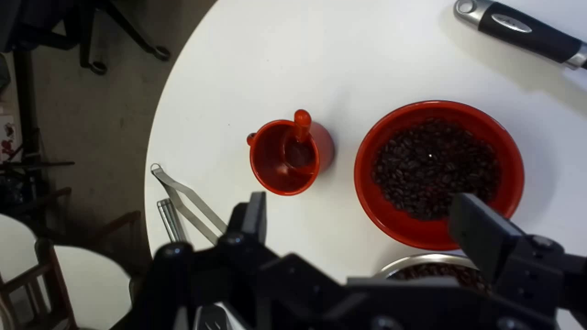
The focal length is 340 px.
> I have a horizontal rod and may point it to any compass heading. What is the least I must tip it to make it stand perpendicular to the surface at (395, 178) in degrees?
84 degrees
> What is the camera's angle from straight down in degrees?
28 degrees
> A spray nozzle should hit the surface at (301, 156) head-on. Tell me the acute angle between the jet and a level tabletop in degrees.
78 degrees
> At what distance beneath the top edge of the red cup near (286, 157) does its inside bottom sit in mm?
81 millimeters
